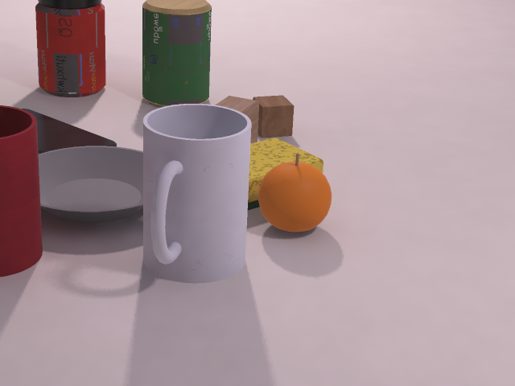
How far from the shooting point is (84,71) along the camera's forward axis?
1.11 m

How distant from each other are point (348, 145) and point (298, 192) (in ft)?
0.77

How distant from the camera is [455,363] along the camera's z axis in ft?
2.17

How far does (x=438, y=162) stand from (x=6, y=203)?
17.63 inches

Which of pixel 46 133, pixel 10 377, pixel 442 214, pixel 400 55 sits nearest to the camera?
pixel 10 377

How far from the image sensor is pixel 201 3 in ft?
3.55

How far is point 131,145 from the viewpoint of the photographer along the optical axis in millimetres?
995

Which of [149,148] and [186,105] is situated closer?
[149,148]

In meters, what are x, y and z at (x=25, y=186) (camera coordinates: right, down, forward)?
(-0.167, -0.005, 0.729)

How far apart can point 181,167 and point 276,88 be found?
492 mm

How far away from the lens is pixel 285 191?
80.1cm

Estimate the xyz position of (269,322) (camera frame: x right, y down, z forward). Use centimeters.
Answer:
(0.8, 9.0, 69.9)

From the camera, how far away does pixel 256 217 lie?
855 mm

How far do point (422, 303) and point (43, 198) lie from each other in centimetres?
33.5

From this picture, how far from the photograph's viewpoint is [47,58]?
1101mm

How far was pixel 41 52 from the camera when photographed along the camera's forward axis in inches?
43.56

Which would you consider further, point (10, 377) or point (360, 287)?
point (360, 287)

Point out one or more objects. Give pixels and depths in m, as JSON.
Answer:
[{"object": "cube", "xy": [274, 116], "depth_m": 1.024}, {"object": "plate", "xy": [92, 182], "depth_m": 0.896}]
